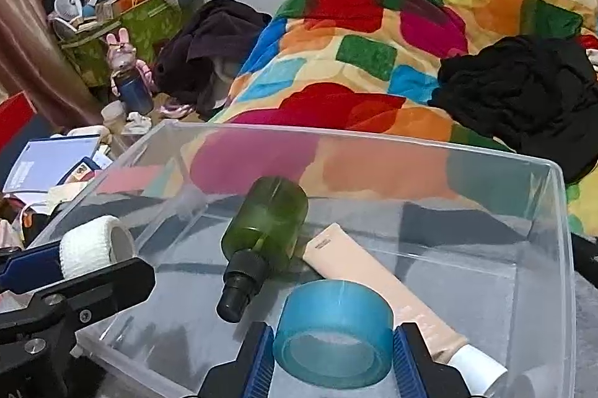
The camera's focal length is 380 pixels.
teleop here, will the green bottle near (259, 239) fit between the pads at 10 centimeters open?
yes
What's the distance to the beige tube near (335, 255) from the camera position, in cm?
22 centimeters
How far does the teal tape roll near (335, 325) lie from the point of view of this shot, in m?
0.11 meters
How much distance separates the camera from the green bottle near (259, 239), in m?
0.21 meters
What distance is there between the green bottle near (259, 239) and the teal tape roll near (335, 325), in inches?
4 inches
